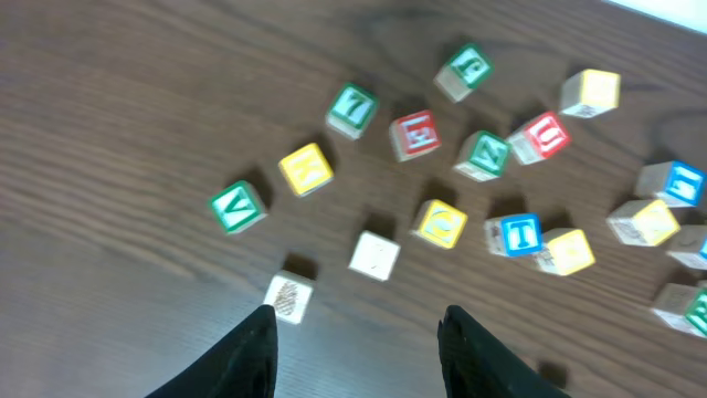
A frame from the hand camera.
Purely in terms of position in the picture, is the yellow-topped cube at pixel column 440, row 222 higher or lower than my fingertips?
Higher.
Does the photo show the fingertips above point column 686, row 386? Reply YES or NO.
YES.
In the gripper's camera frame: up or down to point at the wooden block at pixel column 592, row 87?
Up.
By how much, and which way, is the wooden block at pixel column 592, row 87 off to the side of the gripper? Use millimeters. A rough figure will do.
Right 198 millimetres.
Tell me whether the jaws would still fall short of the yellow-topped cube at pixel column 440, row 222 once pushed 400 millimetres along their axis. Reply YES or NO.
NO.
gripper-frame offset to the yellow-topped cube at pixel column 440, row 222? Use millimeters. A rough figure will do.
Right 66 millimetres, down 68 millimetres and forward 174 millimetres.
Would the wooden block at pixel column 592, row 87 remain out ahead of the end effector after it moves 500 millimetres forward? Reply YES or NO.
NO.
